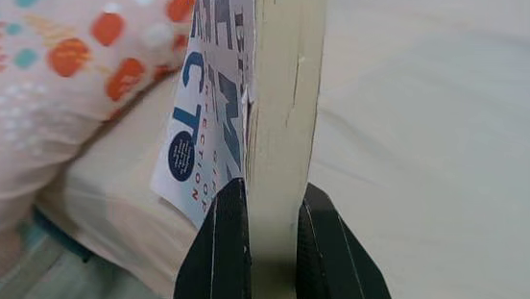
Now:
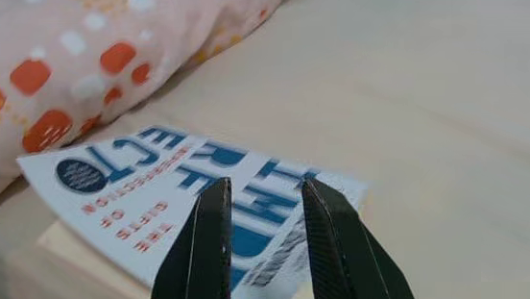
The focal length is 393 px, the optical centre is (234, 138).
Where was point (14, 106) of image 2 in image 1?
[96, 57]
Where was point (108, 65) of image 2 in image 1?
[172, 14]
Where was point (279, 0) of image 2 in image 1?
out of view
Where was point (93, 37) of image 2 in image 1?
out of view
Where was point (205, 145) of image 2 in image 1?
hidden
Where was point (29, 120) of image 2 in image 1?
[110, 69]
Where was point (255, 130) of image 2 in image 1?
hidden
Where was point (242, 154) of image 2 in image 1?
hidden
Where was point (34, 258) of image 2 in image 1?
[127, 186]
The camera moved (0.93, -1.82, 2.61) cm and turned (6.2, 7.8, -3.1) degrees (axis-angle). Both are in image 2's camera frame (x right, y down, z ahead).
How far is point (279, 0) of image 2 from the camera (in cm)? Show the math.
Match in image 1: out of view, so can't triangulate
Depth ≈ 56.9 cm
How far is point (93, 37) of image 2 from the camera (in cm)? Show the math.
Match in image 1: out of view, so can't triangulate
Depth ≈ 37.2 cm
